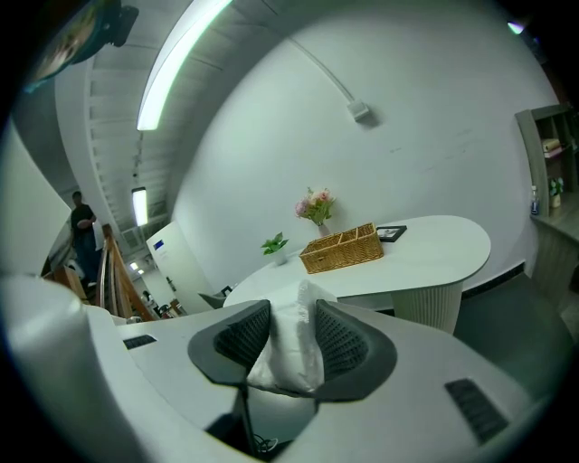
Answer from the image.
<question>Tell me the distance from the camera to the spot at pixel x=176, y=302.</question>
<answer>Approximately 248.3 centimetres.</answer>
<question>what is distance of the spot at pixel x=282, y=179 to the camera</question>
<answer>I'd say 92.6 centimetres.</answer>
<question>Report the point-to-point distance between the spot at pixel x=176, y=302 and the spot at pixel x=282, y=179.</question>
<answer>About 370.5 centimetres, straight-line.</answer>
<question>What's the spatial distance between the spot at pixel x=388, y=292 and the spot at pixel x=193, y=166?</question>
<answer>Close to 216.3 centimetres.</answer>
<question>How far is the spot at pixel x=276, y=139 from me, looking through this camera?</question>
<answer>Around 84.2 centimetres.</answer>
